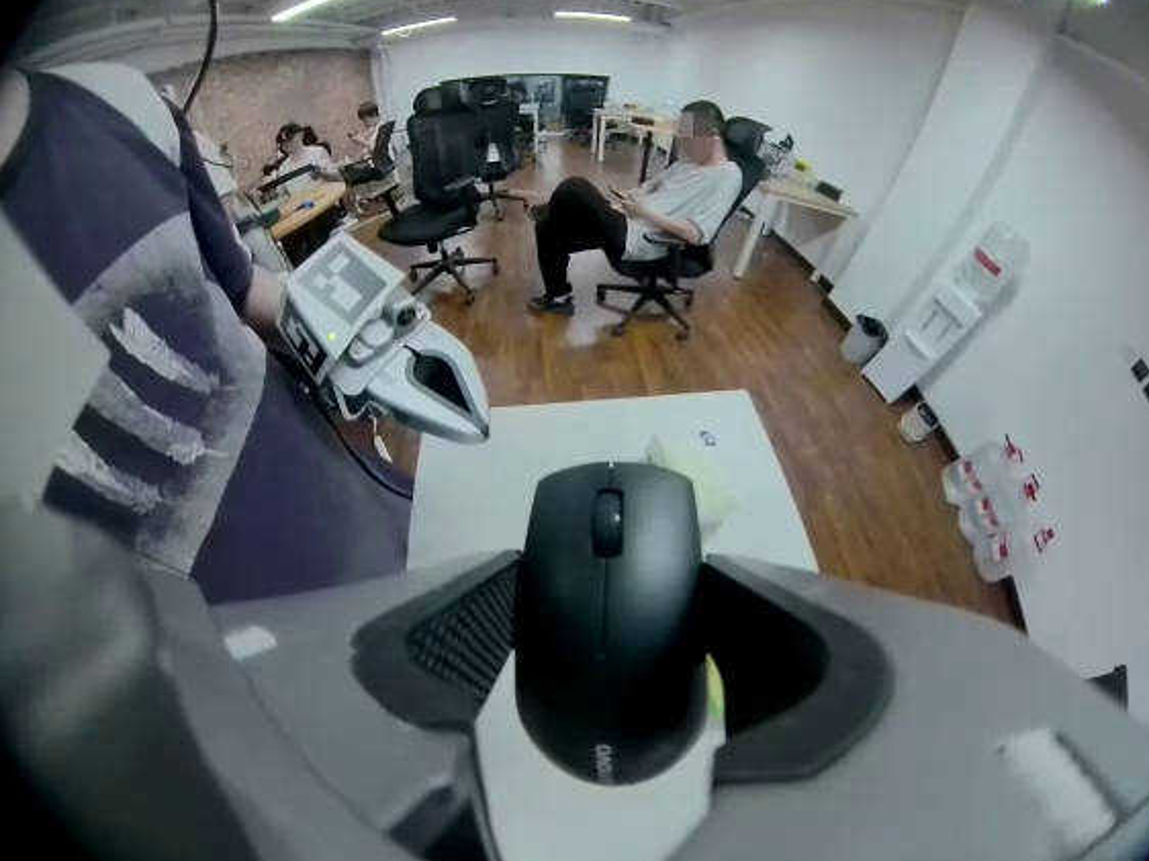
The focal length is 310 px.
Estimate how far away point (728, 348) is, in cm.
189.5
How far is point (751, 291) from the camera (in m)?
2.34
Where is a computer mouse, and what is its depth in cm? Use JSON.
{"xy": [610, 647], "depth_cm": 8.5}
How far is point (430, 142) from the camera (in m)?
1.46
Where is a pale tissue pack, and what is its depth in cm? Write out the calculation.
Pixel: (692, 455)
Opposite edges: (669, 438), (728, 517)
Span in pixels = sqrt((728 - 669)^2 + (517 - 438)^2) = 99 px
Actual span ≈ 13.4 cm
Distance from the camera = focal length * actual span / span in pixels = 310 * 13.4 / 99 = 42.0 cm
